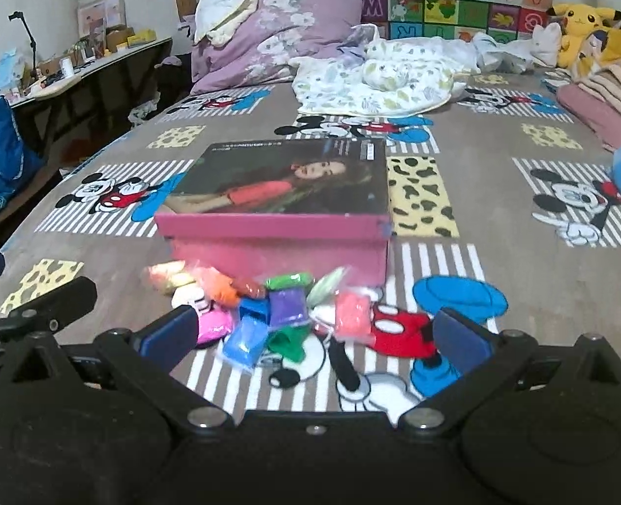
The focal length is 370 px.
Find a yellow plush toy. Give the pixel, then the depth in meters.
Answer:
[580, 25], 1.109 meters

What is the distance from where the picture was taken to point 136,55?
1765 millimetres

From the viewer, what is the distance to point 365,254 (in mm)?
412

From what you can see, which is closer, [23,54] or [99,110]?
[23,54]

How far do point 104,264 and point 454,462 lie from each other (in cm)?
58.9

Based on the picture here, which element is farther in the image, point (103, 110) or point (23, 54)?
point (103, 110)

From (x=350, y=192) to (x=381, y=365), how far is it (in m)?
0.20

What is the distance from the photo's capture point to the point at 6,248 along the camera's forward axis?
59.2 centimetres

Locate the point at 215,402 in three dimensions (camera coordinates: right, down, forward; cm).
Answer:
(-9.6, 15.5, 34.4)

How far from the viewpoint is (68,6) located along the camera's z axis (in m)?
1.50

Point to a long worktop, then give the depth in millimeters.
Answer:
(91,68), 1248 millimeters

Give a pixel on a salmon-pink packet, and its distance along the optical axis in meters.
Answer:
(353, 314), 0.390 meters

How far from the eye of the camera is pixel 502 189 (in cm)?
58.6

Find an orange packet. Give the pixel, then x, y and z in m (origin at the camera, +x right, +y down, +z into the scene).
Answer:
(221, 289), at (-0.103, 0.044, 0.415)

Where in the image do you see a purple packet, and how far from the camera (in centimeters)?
(288, 306), 39.7 centimeters

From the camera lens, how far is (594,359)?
0.224ft

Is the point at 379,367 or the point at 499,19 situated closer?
the point at 379,367

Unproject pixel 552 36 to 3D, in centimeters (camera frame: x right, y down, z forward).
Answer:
(117.1, -101.5, 124.6)

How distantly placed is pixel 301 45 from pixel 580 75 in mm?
1180

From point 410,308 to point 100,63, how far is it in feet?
5.65

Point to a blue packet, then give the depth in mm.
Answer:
[243, 343], 379 mm

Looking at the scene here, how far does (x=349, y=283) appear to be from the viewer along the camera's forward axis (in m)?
0.41

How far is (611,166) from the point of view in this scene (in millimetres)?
618
